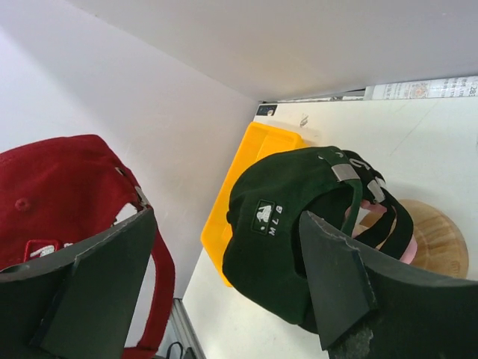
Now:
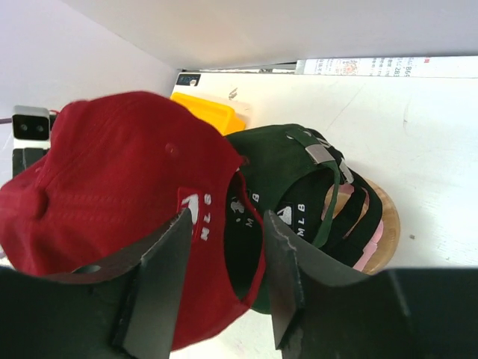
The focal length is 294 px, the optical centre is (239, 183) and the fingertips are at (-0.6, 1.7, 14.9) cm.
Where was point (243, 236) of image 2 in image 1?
[267, 243]
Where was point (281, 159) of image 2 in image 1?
[306, 177]
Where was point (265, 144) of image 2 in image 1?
[295, 163]
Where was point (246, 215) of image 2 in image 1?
[269, 224]
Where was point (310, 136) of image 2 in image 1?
[341, 157]
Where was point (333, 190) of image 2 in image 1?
[352, 206]
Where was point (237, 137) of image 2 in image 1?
[275, 158]
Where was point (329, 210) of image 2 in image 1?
[347, 225]
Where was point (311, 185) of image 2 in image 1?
[332, 200]
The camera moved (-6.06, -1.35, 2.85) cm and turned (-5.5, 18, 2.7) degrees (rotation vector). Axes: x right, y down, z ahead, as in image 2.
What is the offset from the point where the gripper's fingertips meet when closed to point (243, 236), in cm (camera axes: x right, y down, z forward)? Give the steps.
Same point in image 1: (267, 243)
Lens distortion: small
Without the rotation = (267, 243) rotated by (5.5, -18, -2.7) degrees = (176, 216)
Disparity in x = 176 − 243 = -67 px
Pixels from centre = 176 − 239 = -63 px
Depth = (focal length × move right − pixels from centre × move ahead) ÷ disparity = (294 × (-6.06) − (-63) × 2.85) ÷ (-67) = (-1781.64 − (-179.55)) ÷ (-67) = -1602.09 ÷ (-67) = 23.9 cm
Right of the camera = (x − centre x) × depth ÷ focal length = (243 − 239) × 23.9 ÷ 294 = 0.3 cm
Down from the camera = (y − centre y) × depth ÷ focal length = (236 − 183) × 23.9 ÷ 294 = 4.3 cm
From the fingertips = (right, down, depth) − fingertips = (0.3, 4.3, 23.9) − (-0.6, 1.7, 14.9) = (0.9, 2.6, 9.0) cm
Between the fingers? no
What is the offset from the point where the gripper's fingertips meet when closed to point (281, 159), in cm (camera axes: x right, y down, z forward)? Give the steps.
Same point in image 1: (306, 177)
Lens distortion: small
Without the rotation = (306, 177) rotated by (5.5, -18, -2.7) degrees = (212, 148)
Disparity in x = 212 − 281 = -69 px
Pixels from centre = 212 − 239 = -27 px
Depth = (focal length × move right − pixels from centre × move ahead) ÷ disparity = (294 × (-6.06) − (-27) × 2.85) ÷ (-69) = (-1781.64 − (-76.95)) ÷ (-69) = -1704.69 ÷ (-69) = 24.7 cm
Right of the camera = (x − centre x) × depth ÷ focal length = (281 − 239) × 24.7 ÷ 294 = 3.5 cm
Down from the camera = (y − centre y) × depth ÷ focal length = (159 − 183) × 24.7 ÷ 294 = -2.0 cm
From the fingertips = (right, down, depth) − fingertips = (3.5, -2.0, 24.7) − (-0.6, 1.7, 14.9) = (4.1, -3.7, 9.8) cm
Between the fingers? no
